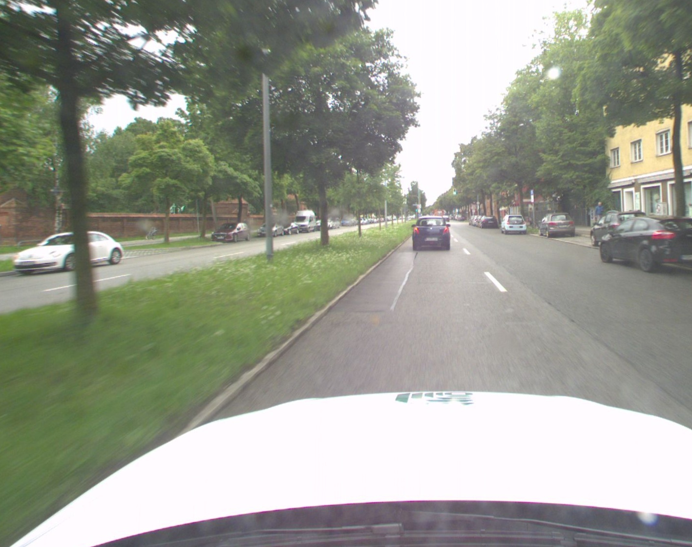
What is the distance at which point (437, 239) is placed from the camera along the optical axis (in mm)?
19589

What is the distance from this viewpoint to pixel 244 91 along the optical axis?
8769 millimetres

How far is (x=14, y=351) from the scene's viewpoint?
18.1ft

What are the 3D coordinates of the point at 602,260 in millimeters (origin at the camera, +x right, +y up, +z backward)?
(8012, 338, -13703)

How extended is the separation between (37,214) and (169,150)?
35.0ft

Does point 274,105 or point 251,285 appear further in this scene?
point 274,105

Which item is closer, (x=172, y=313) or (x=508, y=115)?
(x=172, y=313)

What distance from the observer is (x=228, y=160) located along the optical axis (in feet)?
132

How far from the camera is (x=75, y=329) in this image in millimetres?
6099

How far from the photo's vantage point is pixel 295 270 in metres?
10.9

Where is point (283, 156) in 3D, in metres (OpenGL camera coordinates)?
(-2.09, 4.11, -16.96)

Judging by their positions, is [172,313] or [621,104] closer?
[172,313]

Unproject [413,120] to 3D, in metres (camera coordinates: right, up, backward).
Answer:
(2.41, 5.24, -15.86)

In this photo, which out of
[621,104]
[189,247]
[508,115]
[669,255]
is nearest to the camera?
[669,255]

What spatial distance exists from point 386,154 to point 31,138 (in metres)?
13.0

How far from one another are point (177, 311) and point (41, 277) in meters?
12.8

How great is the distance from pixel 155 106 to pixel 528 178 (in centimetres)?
3867

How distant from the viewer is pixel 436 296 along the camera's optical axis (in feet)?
28.3

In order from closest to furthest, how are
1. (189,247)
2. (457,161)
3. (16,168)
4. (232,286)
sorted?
(232,286), (16,168), (189,247), (457,161)

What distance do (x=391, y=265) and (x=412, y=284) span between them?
3.86 metres

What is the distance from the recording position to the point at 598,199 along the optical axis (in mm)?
33158

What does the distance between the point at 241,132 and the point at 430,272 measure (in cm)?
814

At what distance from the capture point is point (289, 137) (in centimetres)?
1604
